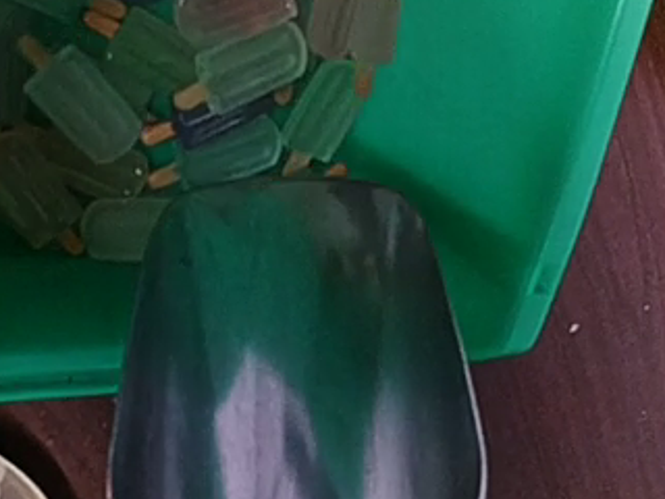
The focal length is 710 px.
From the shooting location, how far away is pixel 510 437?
255 millimetres

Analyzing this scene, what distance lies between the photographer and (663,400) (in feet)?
1.023

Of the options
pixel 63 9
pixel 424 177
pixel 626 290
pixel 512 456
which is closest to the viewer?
pixel 63 9

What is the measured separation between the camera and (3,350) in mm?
120

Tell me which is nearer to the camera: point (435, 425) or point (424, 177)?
point (435, 425)

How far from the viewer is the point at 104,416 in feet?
0.582

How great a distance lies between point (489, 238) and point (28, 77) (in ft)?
0.344

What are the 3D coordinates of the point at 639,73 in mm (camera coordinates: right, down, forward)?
(138, -80, 293)

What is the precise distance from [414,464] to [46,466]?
11.2cm

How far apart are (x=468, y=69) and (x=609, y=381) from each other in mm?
189

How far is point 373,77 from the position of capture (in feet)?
0.575

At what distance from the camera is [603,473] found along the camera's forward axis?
0.947 ft

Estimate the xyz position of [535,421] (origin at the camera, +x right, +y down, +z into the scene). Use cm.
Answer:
(8.0, 6.6, 26.2)

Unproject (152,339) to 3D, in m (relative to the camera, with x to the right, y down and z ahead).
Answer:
(-0.029, 0.015, 0.112)

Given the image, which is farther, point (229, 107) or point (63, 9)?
point (229, 107)

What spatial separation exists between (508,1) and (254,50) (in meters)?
0.059

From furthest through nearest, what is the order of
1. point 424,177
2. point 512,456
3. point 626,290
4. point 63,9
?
point 626,290, point 512,456, point 424,177, point 63,9

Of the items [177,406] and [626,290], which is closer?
[177,406]

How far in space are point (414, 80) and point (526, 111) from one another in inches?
1.45

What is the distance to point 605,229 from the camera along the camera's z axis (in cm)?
28.0

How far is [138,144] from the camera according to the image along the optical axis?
15.6cm

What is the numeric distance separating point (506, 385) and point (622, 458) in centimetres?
9.3

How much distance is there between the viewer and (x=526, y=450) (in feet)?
0.855
